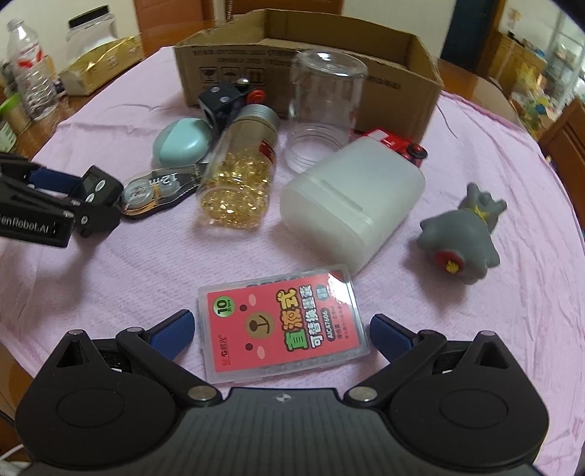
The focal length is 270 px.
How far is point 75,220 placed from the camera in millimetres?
127

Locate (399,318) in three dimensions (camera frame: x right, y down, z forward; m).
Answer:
(0.070, 0.040, 0.151)

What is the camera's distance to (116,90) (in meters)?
0.298

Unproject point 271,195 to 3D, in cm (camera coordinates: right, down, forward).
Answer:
(-0.8, -3.7, 17.8)

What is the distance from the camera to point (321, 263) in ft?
0.553

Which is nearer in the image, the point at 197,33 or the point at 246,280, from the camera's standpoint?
the point at 246,280

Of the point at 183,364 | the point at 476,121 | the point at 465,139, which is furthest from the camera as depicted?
the point at 476,121

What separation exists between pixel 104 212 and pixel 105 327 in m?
0.076

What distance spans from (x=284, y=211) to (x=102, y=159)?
0.201 m

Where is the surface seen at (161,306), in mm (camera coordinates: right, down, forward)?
(-74, 33, 152)

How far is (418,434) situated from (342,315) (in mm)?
102

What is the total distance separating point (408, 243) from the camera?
6.96 inches

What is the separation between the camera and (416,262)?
0.556ft

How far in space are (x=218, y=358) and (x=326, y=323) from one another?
0.194ft

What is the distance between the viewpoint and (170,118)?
0.807ft

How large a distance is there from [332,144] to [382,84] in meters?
0.074

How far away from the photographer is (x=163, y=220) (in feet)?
0.600

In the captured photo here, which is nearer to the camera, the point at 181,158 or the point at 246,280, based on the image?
the point at 246,280

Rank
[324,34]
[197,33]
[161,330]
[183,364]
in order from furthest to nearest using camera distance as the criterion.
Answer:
[324,34] → [197,33] → [183,364] → [161,330]

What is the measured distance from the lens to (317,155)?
193mm

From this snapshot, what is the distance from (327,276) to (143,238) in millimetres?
128

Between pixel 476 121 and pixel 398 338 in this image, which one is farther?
pixel 476 121

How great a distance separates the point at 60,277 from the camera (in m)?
0.156
